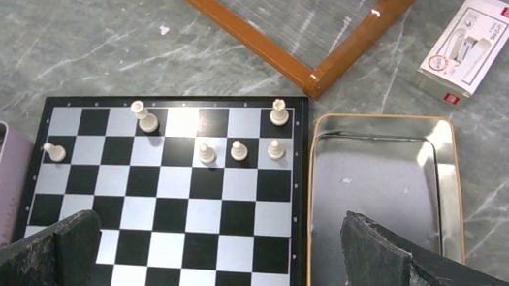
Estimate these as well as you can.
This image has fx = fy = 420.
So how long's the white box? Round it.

About 0.11 metres, I think.

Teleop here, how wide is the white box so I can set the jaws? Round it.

The white box: about 0.05 metres.

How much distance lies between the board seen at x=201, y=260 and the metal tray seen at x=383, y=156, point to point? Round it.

0.20 metres or so.

